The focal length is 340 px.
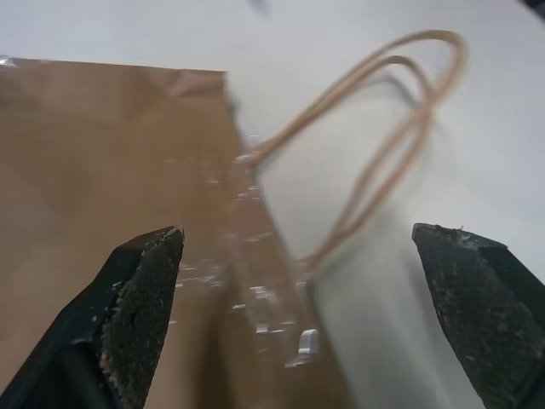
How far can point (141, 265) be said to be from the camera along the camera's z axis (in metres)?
0.072

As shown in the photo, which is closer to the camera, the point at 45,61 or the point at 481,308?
the point at 481,308

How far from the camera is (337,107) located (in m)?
0.175

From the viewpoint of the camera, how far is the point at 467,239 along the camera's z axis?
0.266 feet

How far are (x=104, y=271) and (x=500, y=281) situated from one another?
7.9cm

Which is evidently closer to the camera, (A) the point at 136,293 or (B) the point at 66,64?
(A) the point at 136,293

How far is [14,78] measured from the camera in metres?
0.144

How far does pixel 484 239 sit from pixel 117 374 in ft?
0.277

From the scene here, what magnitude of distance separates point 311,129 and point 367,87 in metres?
0.036

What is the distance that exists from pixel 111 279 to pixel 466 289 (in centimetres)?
7.7

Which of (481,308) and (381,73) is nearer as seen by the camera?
(481,308)

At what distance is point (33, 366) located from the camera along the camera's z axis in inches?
2.14

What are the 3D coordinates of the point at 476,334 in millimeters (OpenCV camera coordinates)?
(44, 28, 72)

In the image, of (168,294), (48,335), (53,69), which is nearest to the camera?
(48,335)

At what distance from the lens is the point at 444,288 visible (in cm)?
8.6

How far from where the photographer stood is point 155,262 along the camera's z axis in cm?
8.0

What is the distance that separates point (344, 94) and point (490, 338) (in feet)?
0.453

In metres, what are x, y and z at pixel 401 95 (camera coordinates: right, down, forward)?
(0.063, -0.054, 0.162)

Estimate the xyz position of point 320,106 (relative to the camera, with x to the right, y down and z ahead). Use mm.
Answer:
(26, -53, 177)

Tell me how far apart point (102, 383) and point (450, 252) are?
80 mm

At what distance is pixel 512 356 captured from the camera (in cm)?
6.2

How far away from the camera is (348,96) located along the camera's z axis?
17.4 cm

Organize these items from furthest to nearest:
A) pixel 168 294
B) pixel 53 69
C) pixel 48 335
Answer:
1. pixel 53 69
2. pixel 168 294
3. pixel 48 335
